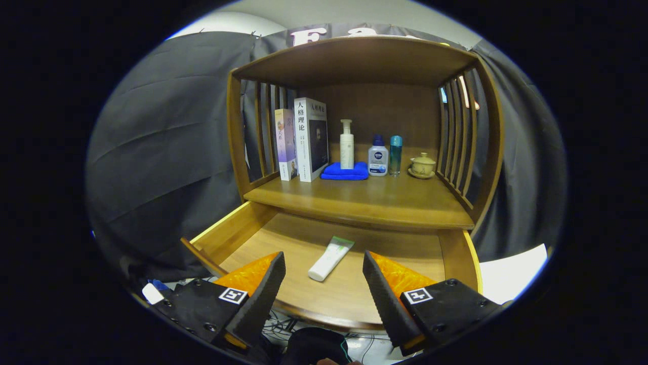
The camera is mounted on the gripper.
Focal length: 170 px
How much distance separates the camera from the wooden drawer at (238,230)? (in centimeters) 35.1 cm.
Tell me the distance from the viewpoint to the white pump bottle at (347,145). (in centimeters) 48.9 cm.
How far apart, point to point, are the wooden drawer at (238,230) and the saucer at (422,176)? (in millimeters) 537 mm.
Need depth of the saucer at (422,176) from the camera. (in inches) 17.4 in.
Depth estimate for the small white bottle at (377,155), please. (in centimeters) 46.2 cm.
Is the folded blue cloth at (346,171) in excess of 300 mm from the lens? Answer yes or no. Yes.
